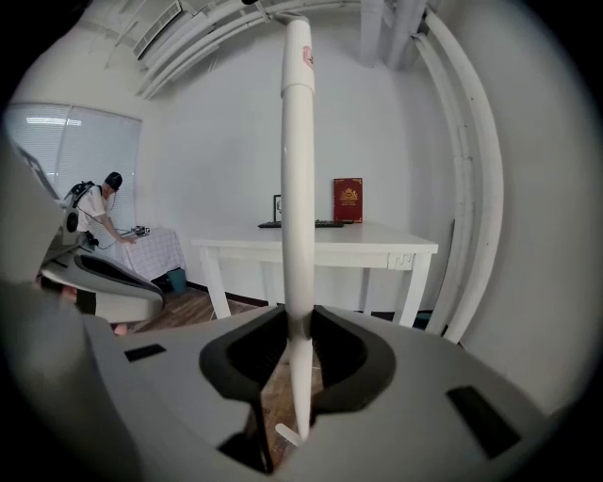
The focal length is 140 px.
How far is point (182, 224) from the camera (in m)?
1.278
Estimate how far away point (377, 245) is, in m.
0.307
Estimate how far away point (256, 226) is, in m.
0.822
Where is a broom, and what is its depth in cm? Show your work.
Pixel: (298, 188)
Opposite edges: (282, 228), (314, 228)
Apparent span = 314 - 282 = 32 px
Physical span ~ 2.1 cm
Depth = focal length * physical span / apparent span = 140 * 2.1 / 32 = 9.2 cm
